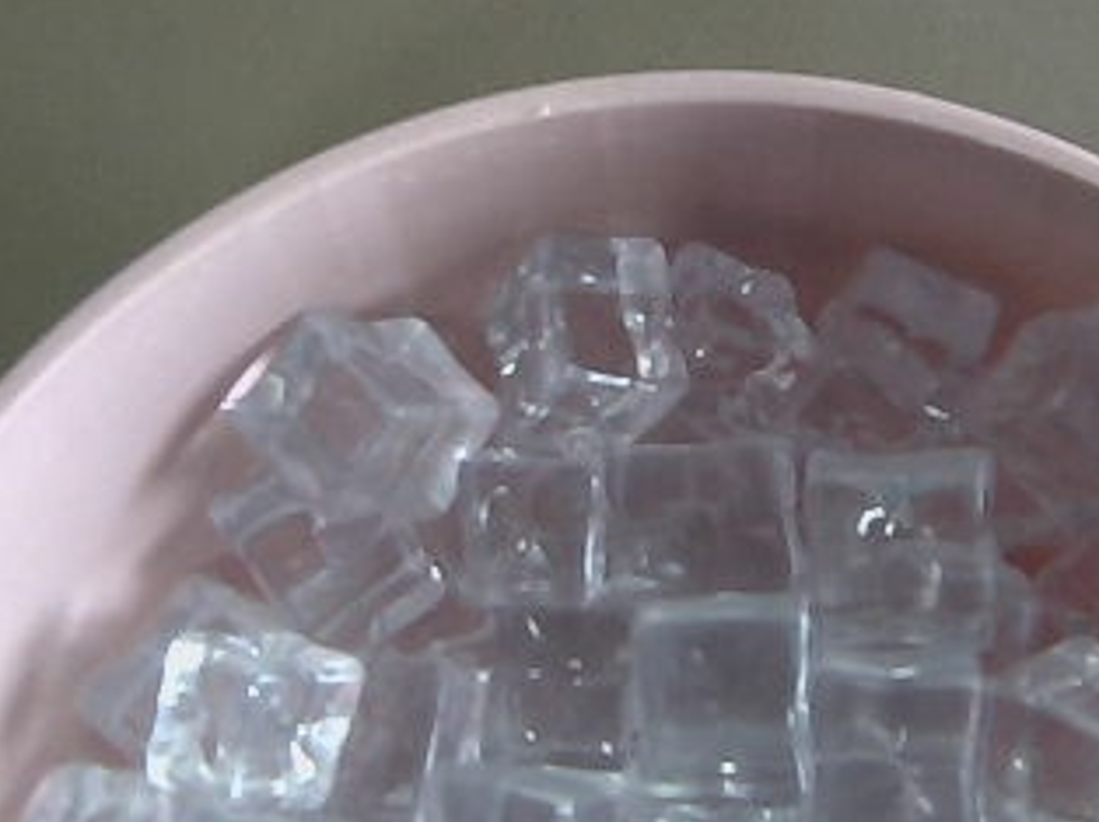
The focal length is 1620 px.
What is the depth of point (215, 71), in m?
0.271
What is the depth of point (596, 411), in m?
0.217
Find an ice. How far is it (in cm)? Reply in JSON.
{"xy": [362, 411], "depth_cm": 21.1}
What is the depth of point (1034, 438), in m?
0.213
